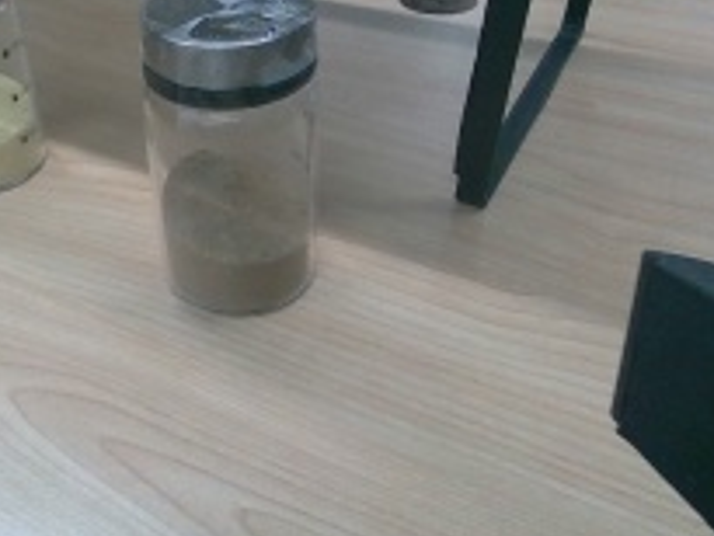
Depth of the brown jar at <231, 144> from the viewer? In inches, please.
10.8 in
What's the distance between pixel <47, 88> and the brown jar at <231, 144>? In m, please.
0.272 m
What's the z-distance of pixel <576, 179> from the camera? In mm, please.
420 mm
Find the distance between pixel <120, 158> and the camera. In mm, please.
421 mm
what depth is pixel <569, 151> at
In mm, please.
443 mm
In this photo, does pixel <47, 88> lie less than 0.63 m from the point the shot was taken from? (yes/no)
yes
